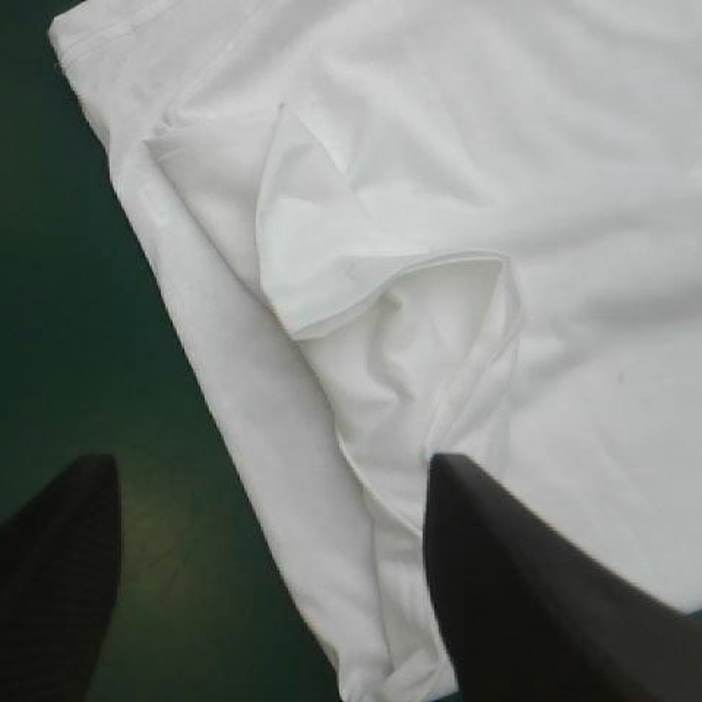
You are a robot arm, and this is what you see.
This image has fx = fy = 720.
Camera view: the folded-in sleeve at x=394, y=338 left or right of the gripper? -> The answer is right.
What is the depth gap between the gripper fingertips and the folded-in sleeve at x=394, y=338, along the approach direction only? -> Around 15.6 centimetres forward.
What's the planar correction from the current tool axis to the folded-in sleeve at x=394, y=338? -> You'd move 4.8 centimetres right and 3.5 centimetres down.
